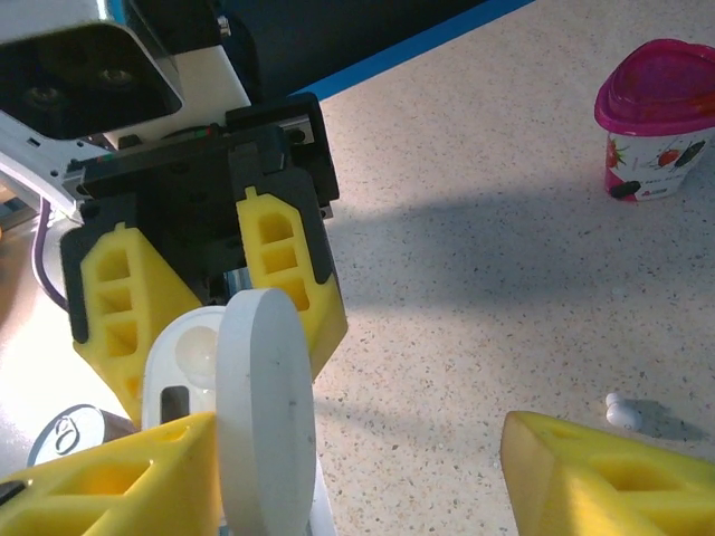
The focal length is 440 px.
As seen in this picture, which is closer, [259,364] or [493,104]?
[259,364]

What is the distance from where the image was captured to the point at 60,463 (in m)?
0.069

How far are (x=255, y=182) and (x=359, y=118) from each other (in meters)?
0.491

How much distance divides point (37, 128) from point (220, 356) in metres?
0.086

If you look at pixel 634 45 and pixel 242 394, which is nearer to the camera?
pixel 242 394

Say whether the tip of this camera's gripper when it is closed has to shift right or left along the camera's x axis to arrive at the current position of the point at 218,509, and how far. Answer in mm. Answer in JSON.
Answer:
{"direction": "left", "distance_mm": 29}

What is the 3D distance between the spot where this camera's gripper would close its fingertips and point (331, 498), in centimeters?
27.9

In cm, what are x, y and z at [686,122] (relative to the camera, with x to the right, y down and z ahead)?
(23.7, -10.9, 31.3)

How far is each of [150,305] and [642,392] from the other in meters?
0.333

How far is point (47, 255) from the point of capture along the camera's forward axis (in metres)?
0.637

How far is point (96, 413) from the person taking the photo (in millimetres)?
362

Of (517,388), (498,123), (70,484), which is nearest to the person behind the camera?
(70,484)

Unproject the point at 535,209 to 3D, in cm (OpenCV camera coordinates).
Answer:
(17.4, -6.2, 42.9)

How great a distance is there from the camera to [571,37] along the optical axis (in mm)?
562

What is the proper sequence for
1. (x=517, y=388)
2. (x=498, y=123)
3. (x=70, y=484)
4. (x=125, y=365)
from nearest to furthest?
(x=70, y=484) → (x=125, y=365) → (x=517, y=388) → (x=498, y=123)

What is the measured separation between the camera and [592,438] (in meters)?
0.075

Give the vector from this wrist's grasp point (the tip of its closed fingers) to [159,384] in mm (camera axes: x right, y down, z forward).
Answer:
(-57, -3, 29)

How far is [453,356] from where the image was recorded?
370 millimetres

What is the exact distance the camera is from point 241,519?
0.082 meters

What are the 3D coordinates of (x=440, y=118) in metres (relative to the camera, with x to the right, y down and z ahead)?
(0.102, -0.193, 0.547)

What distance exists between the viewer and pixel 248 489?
8.2 cm

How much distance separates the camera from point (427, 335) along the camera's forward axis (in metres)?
0.388

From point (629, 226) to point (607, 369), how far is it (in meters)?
0.141

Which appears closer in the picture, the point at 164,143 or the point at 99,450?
the point at 99,450

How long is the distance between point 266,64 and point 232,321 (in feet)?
2.186

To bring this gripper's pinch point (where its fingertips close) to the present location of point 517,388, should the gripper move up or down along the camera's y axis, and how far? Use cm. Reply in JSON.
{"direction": "down", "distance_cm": 5.6}

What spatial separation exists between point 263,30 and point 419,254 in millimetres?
428
